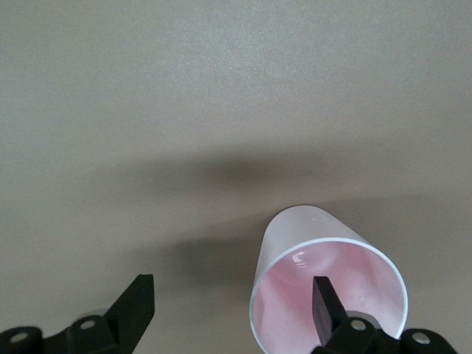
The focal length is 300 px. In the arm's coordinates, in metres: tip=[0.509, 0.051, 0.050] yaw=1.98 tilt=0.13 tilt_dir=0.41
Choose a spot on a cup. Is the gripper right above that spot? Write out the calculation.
Cup: pixel (301, 239)
Spot straight below the gripper: (238, 238)
Error right in the image ≈ 0.035 m
Error up in the image ≈ 0.030 m
Image right, in the arm's axes = (cos(yaw), sin(yaw)) = (cos(1.98), sin(1.98)) = (-0.398, 0.917)
Image up, in the arm's axes = (-sin(yaw), cos(yaw)) = (-0.917, -0.398)
Move = error right · image right + error up · image up = 0.035 · (-0.398, 0.917) + 0.030 · (-0.917, -0.398) = (-0.041, 0.020) m
Target = tip + move = (0.509, 0.051) + (-0.041, 0.020) = (0.468, 0.071) m
Length of the move = √((-0.041)² + 0.020²) = 0.046 m
Lined up (within 0.02 m)? 0.046 ≥ 0.02, so no
